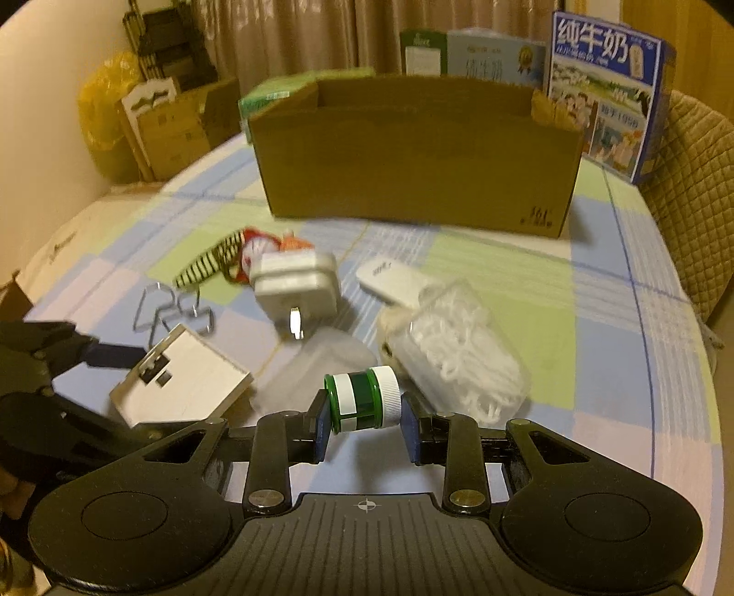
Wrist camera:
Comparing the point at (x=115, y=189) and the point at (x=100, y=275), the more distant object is the point at (x=115, y=189).
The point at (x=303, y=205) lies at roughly 0.371 metres from the camera.
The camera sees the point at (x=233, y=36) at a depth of 1.306 metres.
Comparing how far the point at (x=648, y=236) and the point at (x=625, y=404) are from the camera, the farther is the point at (x=648, y=236).
